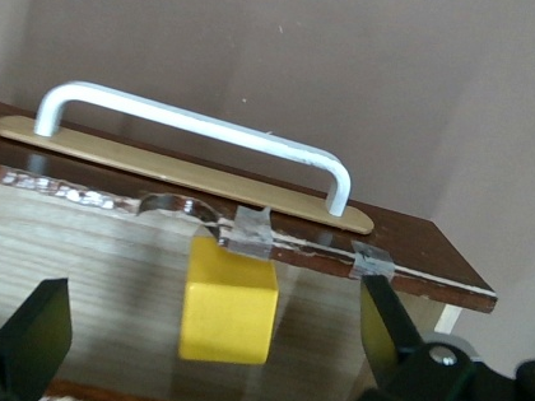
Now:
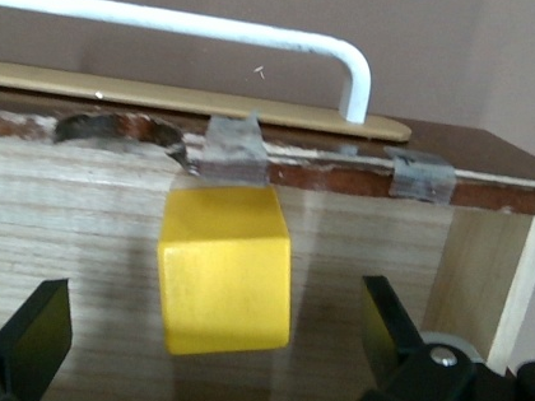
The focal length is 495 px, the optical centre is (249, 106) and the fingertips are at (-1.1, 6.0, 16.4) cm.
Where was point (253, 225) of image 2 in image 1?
[254, 279]
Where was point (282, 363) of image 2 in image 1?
[255, 373]
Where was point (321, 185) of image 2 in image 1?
[305, 264]
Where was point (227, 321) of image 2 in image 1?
[226, 341]
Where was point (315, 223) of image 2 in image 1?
[296, 274]
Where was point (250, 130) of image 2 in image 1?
[264, 221]
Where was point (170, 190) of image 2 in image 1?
[193, 236]
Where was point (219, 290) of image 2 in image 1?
[224, 320]
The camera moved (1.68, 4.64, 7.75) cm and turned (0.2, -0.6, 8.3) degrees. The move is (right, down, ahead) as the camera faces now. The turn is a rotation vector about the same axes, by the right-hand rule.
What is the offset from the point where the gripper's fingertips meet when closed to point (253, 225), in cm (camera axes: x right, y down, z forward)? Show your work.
Match in image 1: (254, 279)
Lens distortion: small
With the camera's turn undone = (254, 279) rotated by (-0.2, 0.6, -8.3) degrees = (284, 278)
Parallax in y = 278 - 225 = 53 px
Pixels from centre = 278 - 106 = 172 px
Depth = (focal length * move down - pixels from centre * move ahead) / parallax = (495 * 4.64 - 172 * 7.75) / 53 = (2296.8 - 1333) / 53 = 963.8 / 53 = 18.2 cm
Right of the camera = (x - centre x) * depth / focal length = (253 - 249) * 18.2 / 495 = 0.1 cm
Down from the camera = (y - centre y) * depth / focal length = (225 - 106) * 18.2 / 495 = 4.4 cm
Offset = (right, down, depth) - fingertips = (0.1, 4.4, 18.2) - (-1.1, 6.0, 16.4) = (1.2, -1.6, 1.8) cm
If I closed now, would that point be between the fingertips? no
